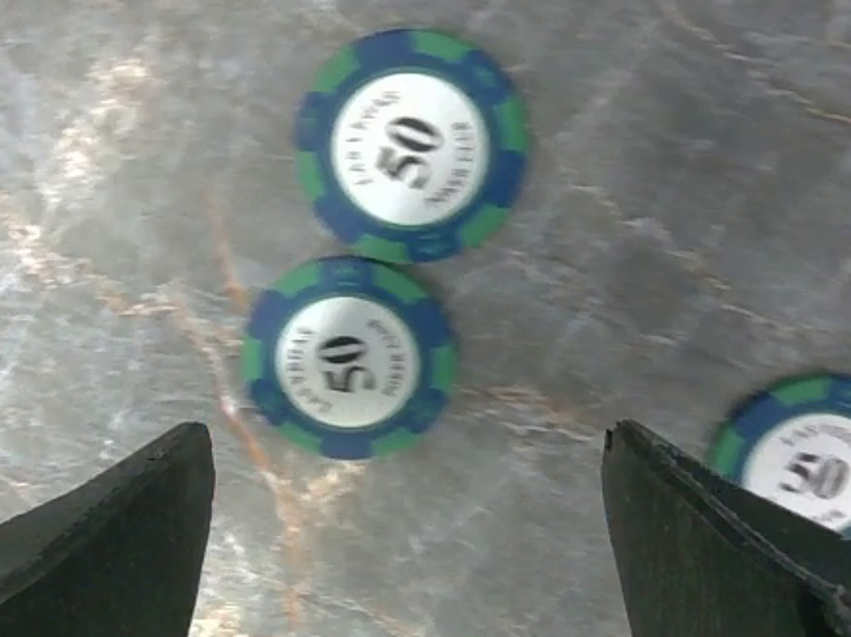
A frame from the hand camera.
Quick one: fingertip distance to the chip located at 410,131? In centimetres, please. Digits only.

5.3

